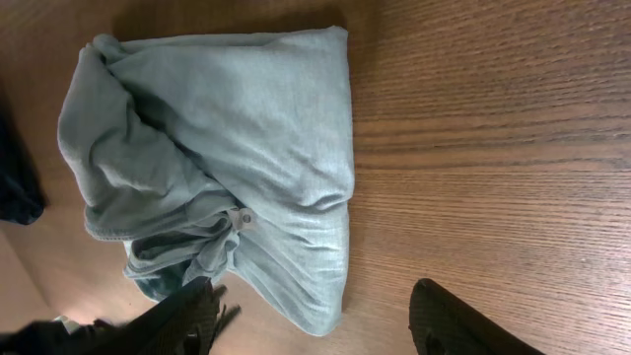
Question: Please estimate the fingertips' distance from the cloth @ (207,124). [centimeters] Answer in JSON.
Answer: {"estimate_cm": 16.2}

